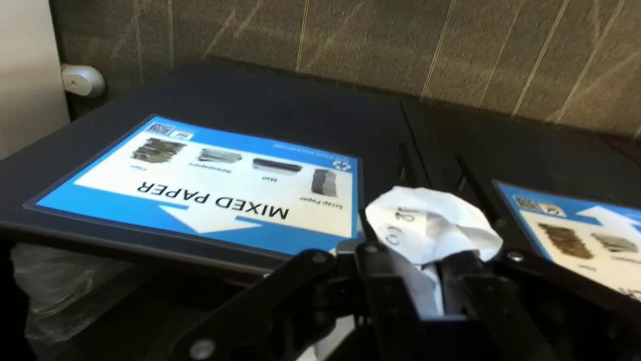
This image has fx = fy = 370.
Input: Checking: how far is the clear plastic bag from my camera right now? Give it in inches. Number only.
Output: 14.8
